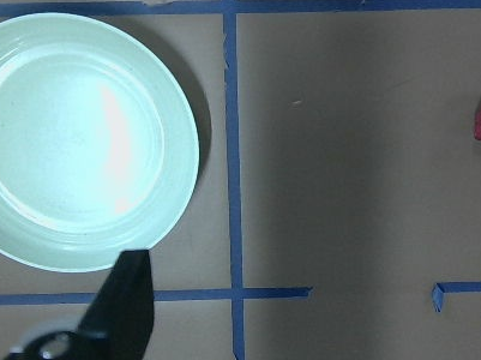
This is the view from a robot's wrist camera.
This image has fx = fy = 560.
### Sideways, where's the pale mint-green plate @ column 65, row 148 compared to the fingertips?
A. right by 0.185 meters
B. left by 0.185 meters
B. left by 0.185 meters

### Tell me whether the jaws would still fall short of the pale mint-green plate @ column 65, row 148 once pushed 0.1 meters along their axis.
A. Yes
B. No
A. Yes

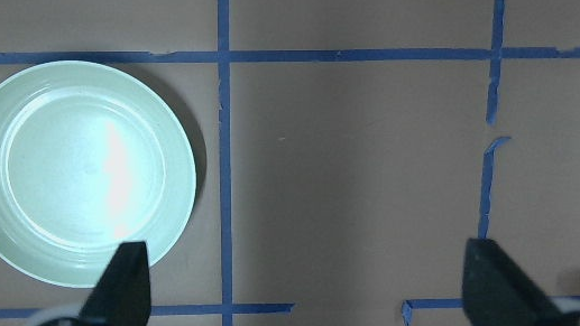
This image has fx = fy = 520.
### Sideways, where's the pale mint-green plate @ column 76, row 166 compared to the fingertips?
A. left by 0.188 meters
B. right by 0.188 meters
A. left by 0.188 meters

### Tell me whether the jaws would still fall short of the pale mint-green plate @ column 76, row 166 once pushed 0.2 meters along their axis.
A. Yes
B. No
A. Yes

